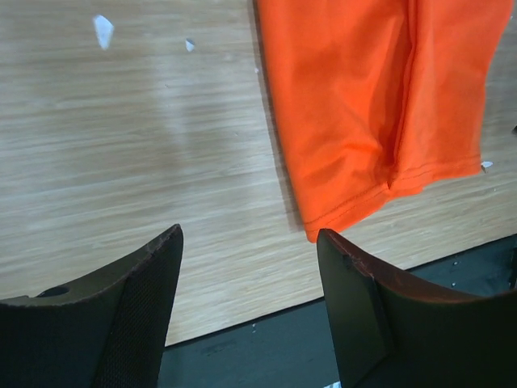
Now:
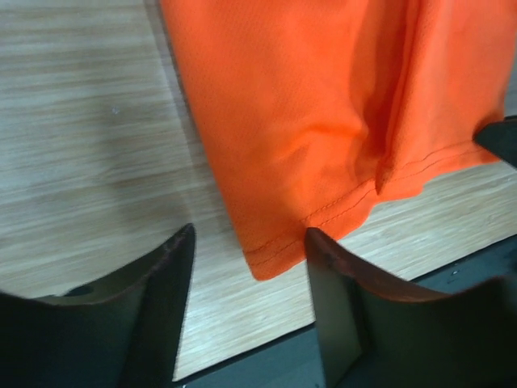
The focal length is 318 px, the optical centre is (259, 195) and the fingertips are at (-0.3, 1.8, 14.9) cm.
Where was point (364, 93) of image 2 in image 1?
[379, 125]
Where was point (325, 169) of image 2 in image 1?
[354, 172]
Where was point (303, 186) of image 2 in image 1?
[341, 182]
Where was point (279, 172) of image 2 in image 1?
[327, 173]
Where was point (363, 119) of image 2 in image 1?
[379, 141]
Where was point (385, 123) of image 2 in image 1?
[393, 144]
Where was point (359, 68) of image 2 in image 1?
[375, 109]
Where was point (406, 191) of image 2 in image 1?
[409, 189]
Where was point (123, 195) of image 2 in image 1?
[235, 183]
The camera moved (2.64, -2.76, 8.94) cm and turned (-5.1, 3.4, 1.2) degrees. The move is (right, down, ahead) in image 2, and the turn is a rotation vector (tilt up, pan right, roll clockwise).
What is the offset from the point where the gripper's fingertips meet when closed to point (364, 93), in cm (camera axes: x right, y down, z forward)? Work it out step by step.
In image 1: (379, 125)
Lens distortion: small
Corrected for the turn = (379, 125) rotated by (5.1, -3.4, -1.2) degrees = (359, 94)
Parallax in x = 359 - 364 = -5 px, too small to triangulate
Depth ≈ 14.9 cm
Right of the camera = (x - centre x) · depth / focal length = (364 - 259) · 14.9 / 318 = 4.9 cm
Down from the camera = (y - centre y) · depth / focal length = (93 - 195) · 14.9 / 318 = -4.8 cm
Offset = (right, down, depth) - fingertips = (4.9, -4.8, 14.9) - (-0.3, 1.8, 14.9) = (5.2, -6.6, 0.0) cm
Is that point where the fingertips would close? no
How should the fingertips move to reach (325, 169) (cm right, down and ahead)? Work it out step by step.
In image 1: (354, 172)
Lens distortion: small
Corrected for the turn = (354, 172) rotated by (5.1, -3.4, -1.2) degrees = (334, 142)
Parallax in y = 142 - 169 = -27 px
Pixels from centre = 142 - 195 = -53 px
Depth = (focal length · move down - pixels from centre · move ahead) / parallax = (318 · (-2.76) - (-53) · 8.94) / (-27) = (-877.68 - (-473.82)) / (-27) = -403.86 / (-27) = 15.0 cm
Right of the camera = (x - centre x) · depth / focal length = (325 - 259) · 15.0 / 318 = 3.1 cm
Down from the camera = (y - centre y) · depth / focal length = (169 - 195) · 15.0 / 318 = -1.2 cm
Offset = (right, down, depth) - fingertips = (3.1, -1.2, 15.0) - (-0.3, 1.8, 14.9) = (3.4, -3.0, 0.1) cm
Is that point where the fingertips would close? no
